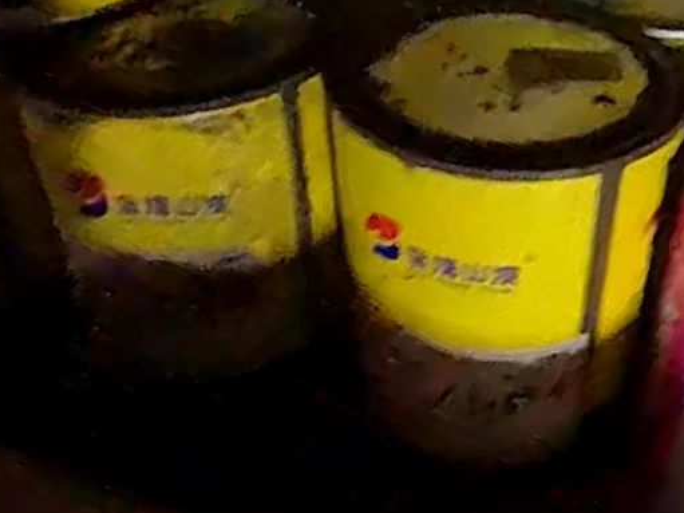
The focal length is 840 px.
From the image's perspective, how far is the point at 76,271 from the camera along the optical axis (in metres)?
0.26

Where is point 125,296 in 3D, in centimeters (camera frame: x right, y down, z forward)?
(-6.4, 1.2, 27.2)

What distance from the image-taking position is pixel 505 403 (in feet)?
0.80

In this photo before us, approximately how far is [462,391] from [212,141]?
3.90 inches

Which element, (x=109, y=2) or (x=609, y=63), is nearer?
(x=609, y=63)

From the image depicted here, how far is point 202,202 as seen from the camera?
0.24 m

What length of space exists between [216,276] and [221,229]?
0.02m

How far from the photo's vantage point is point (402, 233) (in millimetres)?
219

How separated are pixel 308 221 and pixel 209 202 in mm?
33

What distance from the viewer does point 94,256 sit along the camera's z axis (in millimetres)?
262

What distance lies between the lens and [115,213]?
248 millimetres

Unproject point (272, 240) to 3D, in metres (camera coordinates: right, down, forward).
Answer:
(-0.020, -0.005, 0.264)

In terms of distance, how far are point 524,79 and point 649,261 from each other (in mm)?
62

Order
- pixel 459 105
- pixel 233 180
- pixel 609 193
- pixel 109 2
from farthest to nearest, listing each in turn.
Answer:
pixel 109 2
pixel 233 180
pixel 459 105
pixel 609 193

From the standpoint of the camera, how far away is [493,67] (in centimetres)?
23.2

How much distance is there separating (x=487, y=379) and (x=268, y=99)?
0.325 feet

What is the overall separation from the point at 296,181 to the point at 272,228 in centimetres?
1.7

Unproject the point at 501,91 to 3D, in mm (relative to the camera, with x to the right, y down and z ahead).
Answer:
(43, -45, 224)

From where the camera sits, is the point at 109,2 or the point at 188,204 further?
the point at 109,2

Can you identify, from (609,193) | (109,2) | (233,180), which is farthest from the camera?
(109,2)

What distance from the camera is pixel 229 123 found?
233 mm

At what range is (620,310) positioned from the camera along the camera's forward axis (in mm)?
232

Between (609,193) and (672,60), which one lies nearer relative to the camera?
(609,193)
